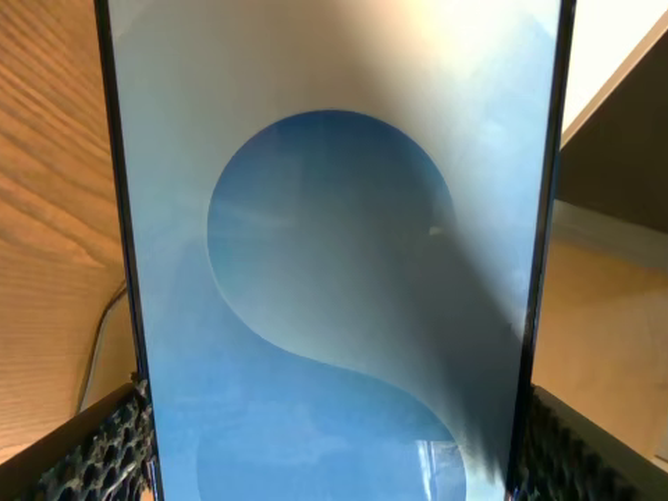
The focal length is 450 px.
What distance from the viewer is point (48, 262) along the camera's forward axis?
318 millimetres

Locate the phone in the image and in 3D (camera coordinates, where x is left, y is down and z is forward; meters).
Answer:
(333, 279), at (0.000, 0.005, 0.083)

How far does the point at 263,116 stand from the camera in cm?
7.6

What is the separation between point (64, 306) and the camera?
0.351m

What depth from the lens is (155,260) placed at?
8.2 cm

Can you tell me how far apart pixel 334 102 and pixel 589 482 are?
73 millimetres

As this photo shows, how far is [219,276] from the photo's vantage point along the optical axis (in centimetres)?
8.3

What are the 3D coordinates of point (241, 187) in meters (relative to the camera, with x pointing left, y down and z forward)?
(0.016, -0.011, 0.079)

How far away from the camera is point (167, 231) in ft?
0.266

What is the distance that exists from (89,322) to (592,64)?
1.785ft

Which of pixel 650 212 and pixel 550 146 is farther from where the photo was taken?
pixel 650 212

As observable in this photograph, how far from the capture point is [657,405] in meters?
0.818

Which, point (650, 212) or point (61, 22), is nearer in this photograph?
point (61, 22)

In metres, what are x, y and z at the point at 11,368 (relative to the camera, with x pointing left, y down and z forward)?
(0.231, 0.084, 0.321)

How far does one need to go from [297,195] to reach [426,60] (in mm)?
31

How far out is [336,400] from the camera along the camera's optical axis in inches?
3.50

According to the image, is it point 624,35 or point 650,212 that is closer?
point 624,35

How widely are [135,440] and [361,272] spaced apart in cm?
5.6
